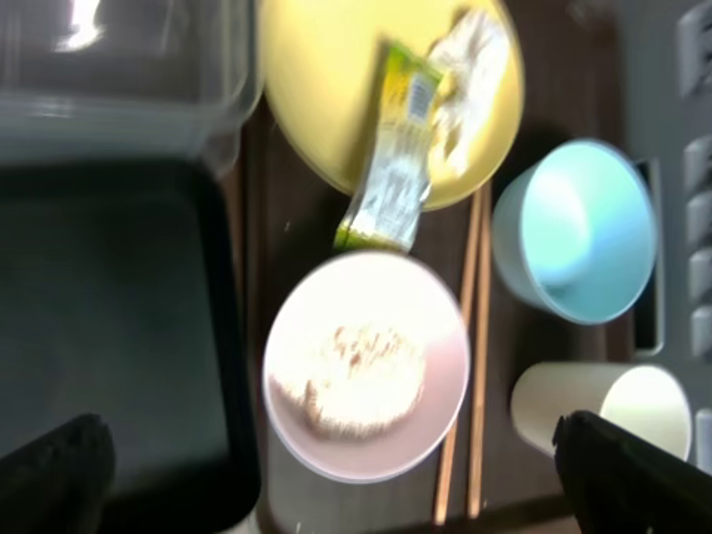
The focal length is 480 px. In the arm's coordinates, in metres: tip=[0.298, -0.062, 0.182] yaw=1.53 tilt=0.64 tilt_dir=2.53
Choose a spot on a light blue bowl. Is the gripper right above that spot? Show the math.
Light blue bowl: at (573, 217)
Spot straight below the gripper: (204, 350)
Offset right in the image: about 0.265 m
Offset up in the image: about 0.092 m
Image right, in the arm's axes = (cos(yaw), sin(yaw)) = (cos(1.53), sin(1.53)) = (0.041, 0.999)
Image up, in the arm's axes = (-sin(yaw), cos(yaw)) = (-0.999, 0.041)
Move = offset right * image right + offset up * image up = 0.265 * (0.041, 0.999) + 0.092 * (-0.999, 0.041) = (-0.081, 0.269) m
New position = tip + move = (0.298, -0.062) + (-0.081, 0.269) = (0.217, 0.207) m
Distance to move = sqrt((-0.081)^2 + 0.269^2) = 0.281 m
Lined up (within 0.02 m)? 0.281 >= 0.02, so no
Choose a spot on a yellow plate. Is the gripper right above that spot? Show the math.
Yellow plate: at (322, 34)
Spot straight below the gripper: (204, 350)
Offset right in the image: about 0.066 m
Offset up in the image: about 0.194 m
Image right, in the arm's axes = (cos(yaw), sin(yaw)) = (cos(1.53), sin(1.53)) = (0.041, 0.999)
Image up, in the arm's axes = (-sin(yaw), cos(yaw)) = (-0.999, 0.041)
Move = offset right * image right + offset up * image up = 0.066 * (0.041, 0.999) + 0.194 * (-0.999, 0.041) = (-0.191, 0.074) m
New position = tip + move = (0.298, -0.062) + (-0.191, 0.074) = (0.107, 0.012) m
Distance to move = sqrt((-0.191)^2 + 0.074^2) = 0.205 m
Lined up (within 0.02 m)? 0.205 >= 0.02, so no
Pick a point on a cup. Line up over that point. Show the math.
Cup: at (632, 393)
Spot straight below the gripper: (204, 350)
Offset right in the image: about 0.240 m
Offset up in the image: about -0.027 m
Image right, in the arm's axes = (cos(yaw), sin(yaw)) = (cos(1.53), sin(1.53)) = (0.041, 0.999)
Image up, in the arm's axes = (-sin(yaw), cos(yaw)) = (-0.999, 0.041)
Move = offset right * image right + offset up * image up = 0.240 * (0.041, 0.999) + (-0.027) * (-0.999, 0.041) = (0.037, 0.239) m
New position = tip + move = (0.298, -0.062) + (0.037, 0.239) = (0.335, 0.177) m
Distance to move = sqrt(0.037^2 + 0.239^2) = 0.242 m
Lined up to begin with (within 0.02 m)? 0.242 >= 0.02, so no
